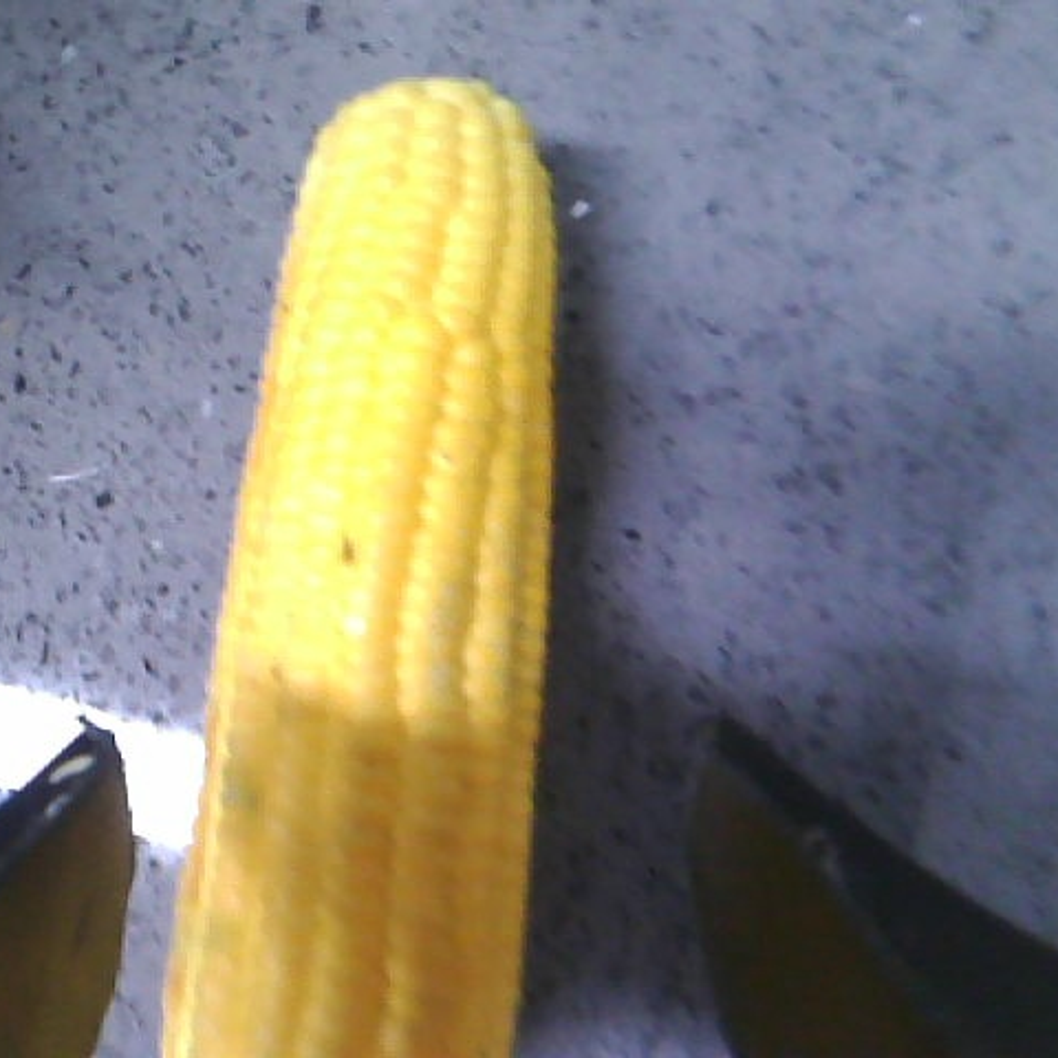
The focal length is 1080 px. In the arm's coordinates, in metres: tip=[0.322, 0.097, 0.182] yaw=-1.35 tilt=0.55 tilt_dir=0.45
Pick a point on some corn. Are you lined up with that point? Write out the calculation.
Corn: at (386, 576)
Going straight down, the gripper lands at: (433, 783)
Gap right in the image ≈ -0.004 m
Gap up in the image ≈ 0.027 m
Image right, in the arm's axes = (cos(yaw), sin(yaw)) = (cos(-1.35), sin(-1.35)) = (0.219, -0.976)
Image up, in the arm's axes = (-sin(yaw), cos(yaw)) = (0.976, 0.219)
Move = gap right · image right + gap up · image up = -0.004 · (0.219, -0.976) + 0.027 · (0.976, 0.219) = (0.025, 0.010) m
New position = tip + move = (0.322, 0.097) + (0.025, 0.010) = (0.347, 0.107) m
Distance to move = √(0.025² + 0.010²) = 0.027 m
Lined up (within 0.02 m)? 0.027 ≥ 0.02, so no
